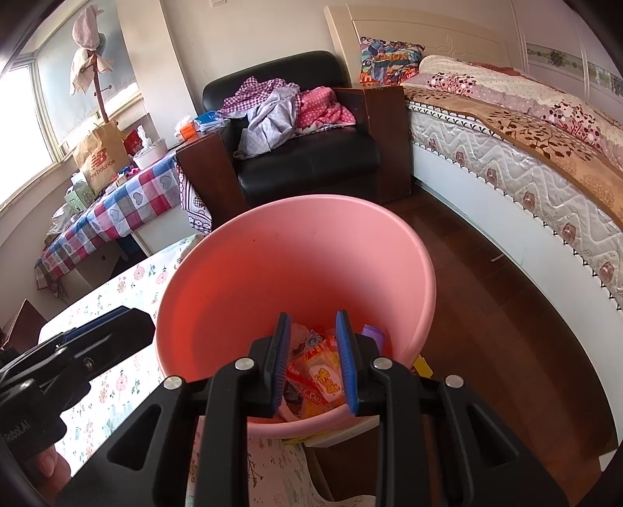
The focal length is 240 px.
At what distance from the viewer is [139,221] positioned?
0.83 metres

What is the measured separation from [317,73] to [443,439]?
145.5 centimetres

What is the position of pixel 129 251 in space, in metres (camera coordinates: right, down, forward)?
(-1.323, -0.041, 1.367)

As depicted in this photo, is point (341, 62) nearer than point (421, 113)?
No

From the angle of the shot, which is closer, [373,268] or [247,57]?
[373,268]

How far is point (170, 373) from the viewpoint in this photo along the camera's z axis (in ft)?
0.42

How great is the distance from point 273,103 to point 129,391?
106.8 centimetres

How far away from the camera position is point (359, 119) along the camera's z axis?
2.887 feet

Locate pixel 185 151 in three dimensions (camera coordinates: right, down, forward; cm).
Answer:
(-45.3, -37.3, 70.6)

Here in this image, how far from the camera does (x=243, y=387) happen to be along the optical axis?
0.223 feet

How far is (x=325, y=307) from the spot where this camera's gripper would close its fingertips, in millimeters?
190

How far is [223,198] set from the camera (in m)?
0.84

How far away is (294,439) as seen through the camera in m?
0.27

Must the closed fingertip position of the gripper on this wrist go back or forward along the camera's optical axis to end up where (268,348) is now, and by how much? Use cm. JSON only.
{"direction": "back", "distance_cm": 4.0}

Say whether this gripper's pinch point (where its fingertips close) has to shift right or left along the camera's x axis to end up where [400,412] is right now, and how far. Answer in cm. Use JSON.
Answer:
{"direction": "right", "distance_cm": 2.4}

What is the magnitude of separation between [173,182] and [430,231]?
102.1 cm

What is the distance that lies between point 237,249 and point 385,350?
0.683 ft

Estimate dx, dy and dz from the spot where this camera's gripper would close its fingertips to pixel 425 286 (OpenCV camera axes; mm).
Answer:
(68, -19, 6)

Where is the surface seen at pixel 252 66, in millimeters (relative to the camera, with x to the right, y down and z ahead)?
(-359, -1140, 1064)

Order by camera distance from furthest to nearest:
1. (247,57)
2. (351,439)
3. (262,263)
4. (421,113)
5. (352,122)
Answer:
(247,57), (352,122), (421,113), (351,439), (262,263)

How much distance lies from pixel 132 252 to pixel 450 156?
6.417ft

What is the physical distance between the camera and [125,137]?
1.06m

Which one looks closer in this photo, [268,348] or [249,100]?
[268,348]

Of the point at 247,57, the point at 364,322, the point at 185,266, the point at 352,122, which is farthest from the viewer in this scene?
the point at 247,57

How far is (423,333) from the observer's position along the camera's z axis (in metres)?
0.11

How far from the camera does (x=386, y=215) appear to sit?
0.639ft

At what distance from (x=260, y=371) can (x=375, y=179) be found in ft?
3.23
